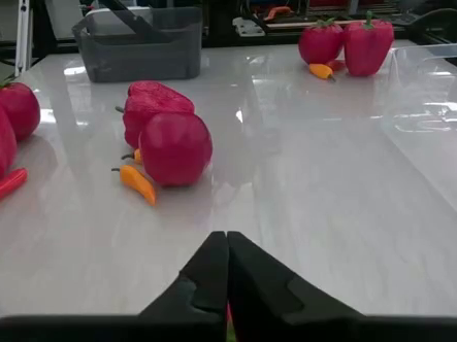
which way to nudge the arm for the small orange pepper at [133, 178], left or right left
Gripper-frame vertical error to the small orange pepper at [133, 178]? 1.7 inches down
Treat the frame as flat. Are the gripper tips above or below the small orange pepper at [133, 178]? below
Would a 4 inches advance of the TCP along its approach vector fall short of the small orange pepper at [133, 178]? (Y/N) Y
